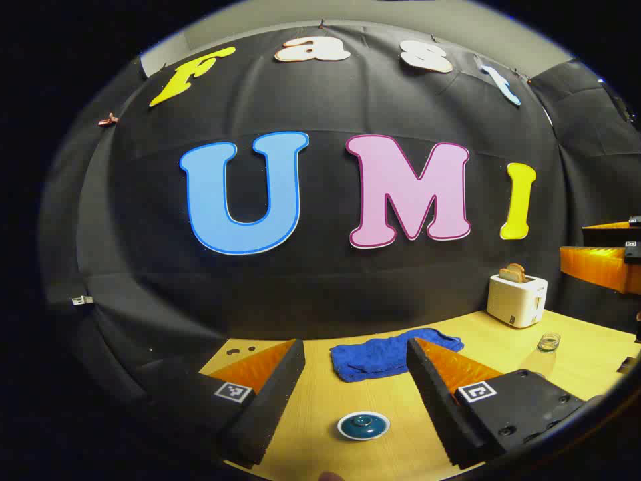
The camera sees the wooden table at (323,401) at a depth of 32.8 centimetres.
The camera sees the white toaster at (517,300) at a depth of 39.6 centimetres.
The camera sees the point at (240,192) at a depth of 46.2 centimetres.
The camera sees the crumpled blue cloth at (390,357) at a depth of 43.0 centimetres.
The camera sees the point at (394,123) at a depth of 44.8 centimetres.
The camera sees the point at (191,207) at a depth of 44.8 centimetres.
